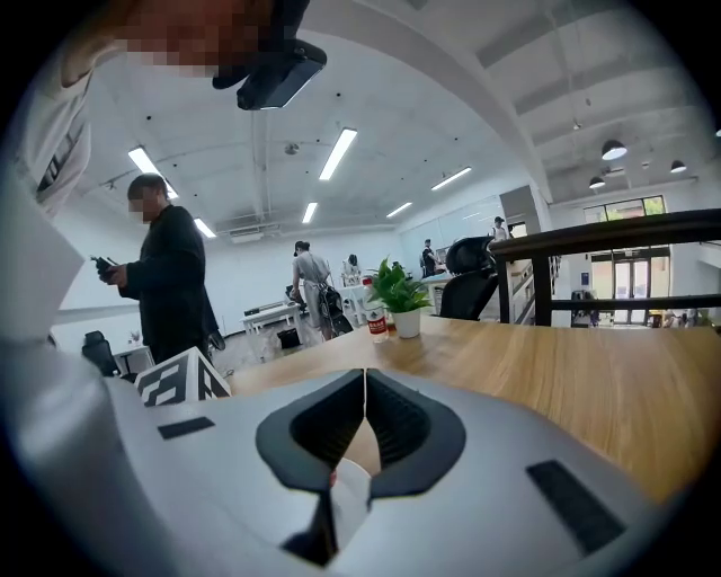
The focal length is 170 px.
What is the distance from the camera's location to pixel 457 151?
336.8cm

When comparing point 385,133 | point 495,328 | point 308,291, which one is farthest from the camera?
point 385,133

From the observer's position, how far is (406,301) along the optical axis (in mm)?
523

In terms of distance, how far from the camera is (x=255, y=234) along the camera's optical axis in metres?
4.444

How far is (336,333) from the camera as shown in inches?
91.70

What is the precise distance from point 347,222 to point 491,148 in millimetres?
4999

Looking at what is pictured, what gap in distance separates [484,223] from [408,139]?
3098mm

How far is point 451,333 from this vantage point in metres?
0.506

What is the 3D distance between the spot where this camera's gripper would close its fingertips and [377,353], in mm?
426

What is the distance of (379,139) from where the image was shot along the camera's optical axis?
279.8cm

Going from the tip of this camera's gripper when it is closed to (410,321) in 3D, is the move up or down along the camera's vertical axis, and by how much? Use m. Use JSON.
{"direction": "down", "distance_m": 0.062}

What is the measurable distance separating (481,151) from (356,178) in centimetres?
351.7

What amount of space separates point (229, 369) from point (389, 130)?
530.5cm

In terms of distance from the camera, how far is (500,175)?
3.402 metres

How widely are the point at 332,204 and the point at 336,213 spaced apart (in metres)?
0.329

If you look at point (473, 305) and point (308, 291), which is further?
point (308, 291)

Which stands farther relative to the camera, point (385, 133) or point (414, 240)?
point (414, 240)

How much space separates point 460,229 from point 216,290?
7757 millimetres

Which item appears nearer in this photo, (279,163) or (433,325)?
(433,325)

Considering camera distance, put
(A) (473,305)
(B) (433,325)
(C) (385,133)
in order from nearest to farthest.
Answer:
1. (B) (433,325)
2. (A) (473,305)
3. (C) (385,133)

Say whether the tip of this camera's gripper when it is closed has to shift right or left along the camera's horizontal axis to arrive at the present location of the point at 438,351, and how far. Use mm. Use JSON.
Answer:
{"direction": "right", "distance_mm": 207}

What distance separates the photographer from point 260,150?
2.183 m

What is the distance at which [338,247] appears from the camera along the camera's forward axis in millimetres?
5730

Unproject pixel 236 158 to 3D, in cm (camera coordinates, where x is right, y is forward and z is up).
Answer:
(-221.9, 209.4, 220.6)

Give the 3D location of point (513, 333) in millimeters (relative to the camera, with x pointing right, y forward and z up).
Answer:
(415, 379, -131)

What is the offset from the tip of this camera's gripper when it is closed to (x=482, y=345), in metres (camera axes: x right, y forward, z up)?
(0.316, 0.275, -0.102)

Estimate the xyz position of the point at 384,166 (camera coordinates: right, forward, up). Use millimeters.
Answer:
(508, 3820, 3077)
